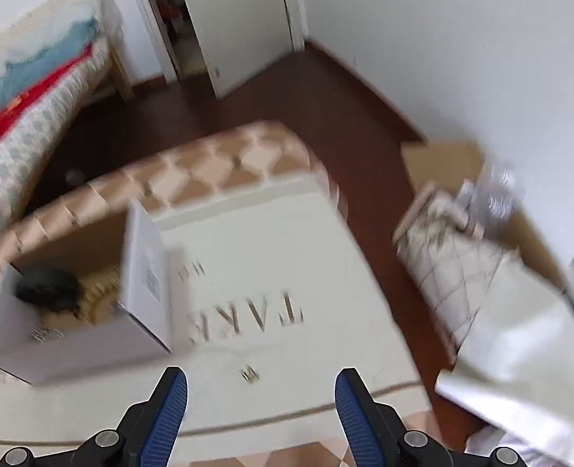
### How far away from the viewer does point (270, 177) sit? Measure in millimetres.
It's 377 millimetres away.

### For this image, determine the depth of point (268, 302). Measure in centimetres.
Point (268, 302) sits about 27.0 centimetres away.

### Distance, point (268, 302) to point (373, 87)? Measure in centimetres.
Best guess: 132.2 centimetres.

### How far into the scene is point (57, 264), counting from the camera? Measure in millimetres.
287 millimetres from the camera.

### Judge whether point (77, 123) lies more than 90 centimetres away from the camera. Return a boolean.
true

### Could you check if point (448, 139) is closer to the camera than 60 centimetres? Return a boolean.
false

